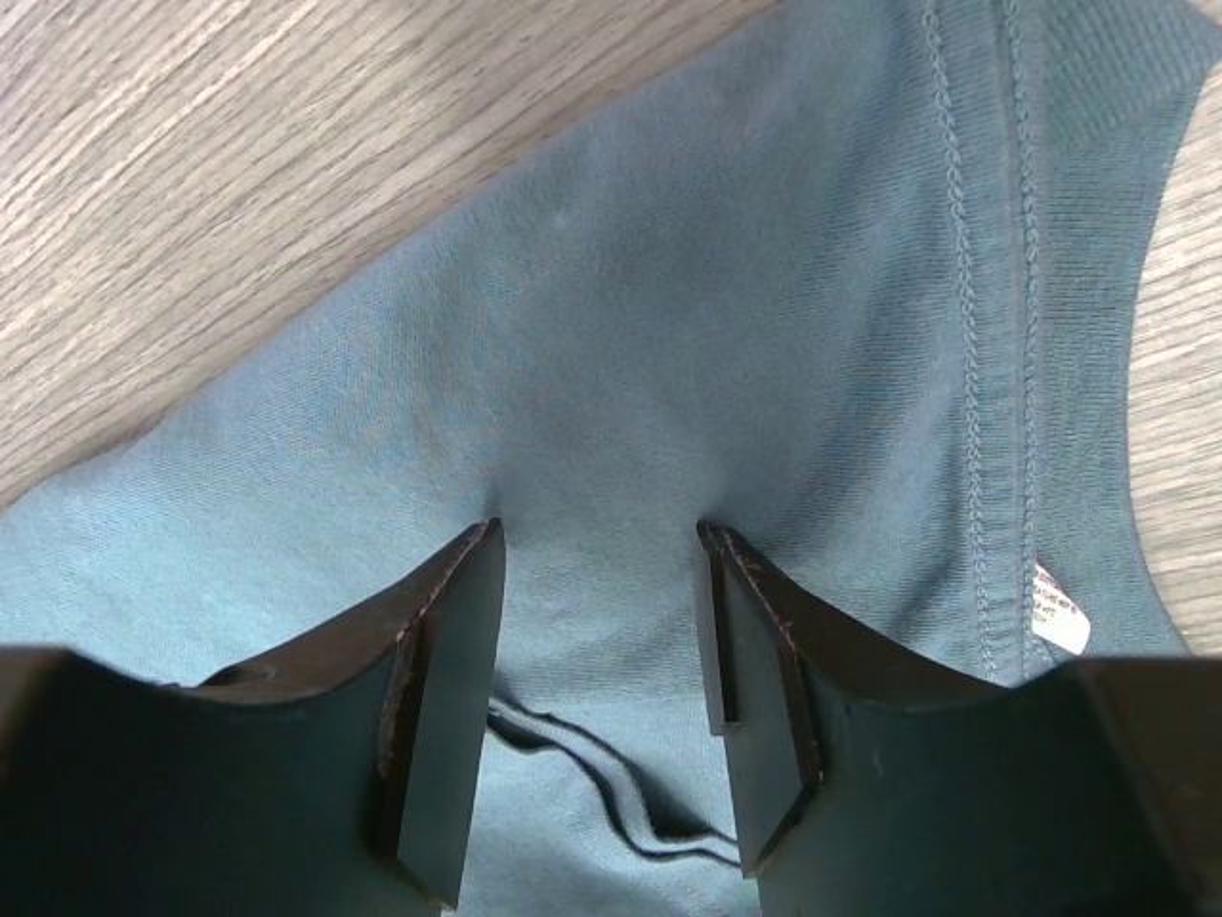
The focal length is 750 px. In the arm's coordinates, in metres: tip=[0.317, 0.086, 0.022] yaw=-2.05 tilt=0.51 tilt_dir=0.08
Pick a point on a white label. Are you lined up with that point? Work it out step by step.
White label: pixel (1058, 619)
Spot straight below the gripper: (610, 528)
Gap right in the picture ≈ 0.087 m
Gap up in the picture ≈ -0.005 m
Picture right, in the arm's axes = (cos(yaw), sin(yaw)) = (cos(-2.05), sin(-2.05)) = (-0.461, -0.887)
Picture up, in the arm's axes = (-sin(yaw), cos(yaw)) = (0.887, -0.461)
Move = gap right × picture right + gap up × picture up = 0.087 × (-0.461, -0.887) + (-0.005) × (0.887, -0.461) = (-0.045, -0.075) m
Target = tip + move = (0.317, 0.086) + (-0.045, -0.075) = (0.272, 0.011) m
Distance to move = √((-0.045)² + (-0.075)²) = 0.087 m
Lined up (within 0.02 m)? 0.087 ≥ 0.02, so no
